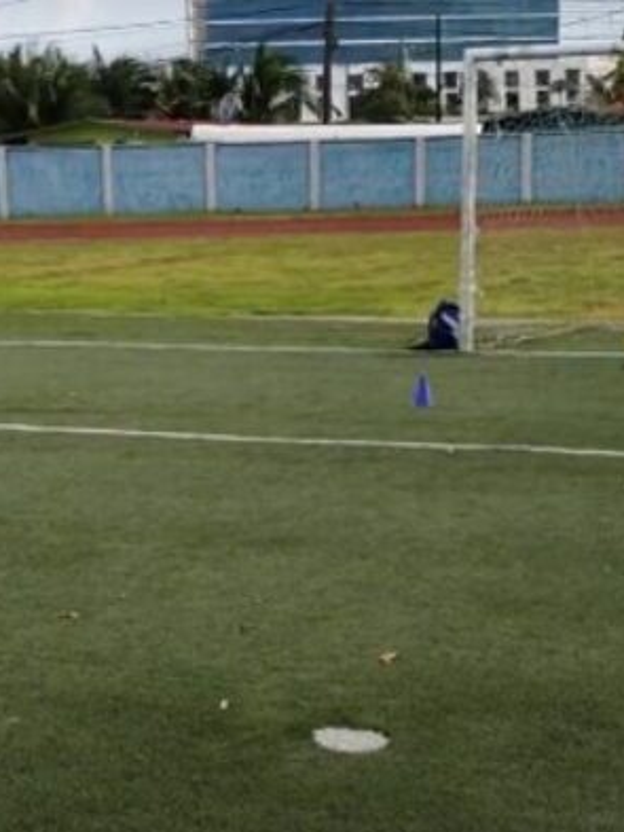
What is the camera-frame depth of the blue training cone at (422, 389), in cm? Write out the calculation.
Edge pixels: (422, 374), (422, 409)
Physical size across the view ≈ 24.8 cm
Apparent size = 409 − 374 = 35 px
Focal length ≈ 1960 px
Distance from the camera = focal length × physical size ÷ apparent size = 1960 × 24.8 ÷ 35 = 1388.8 cm
